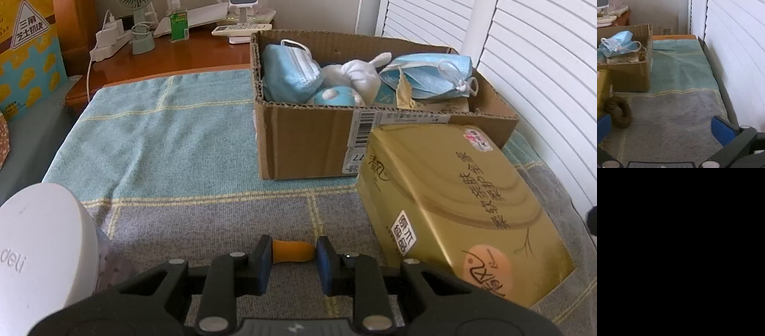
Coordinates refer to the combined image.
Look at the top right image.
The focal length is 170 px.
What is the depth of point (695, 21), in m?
0.75
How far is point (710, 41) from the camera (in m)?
0.39
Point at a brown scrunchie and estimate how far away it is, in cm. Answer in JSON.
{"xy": [619, 111], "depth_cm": 23.2}
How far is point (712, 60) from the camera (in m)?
0.38
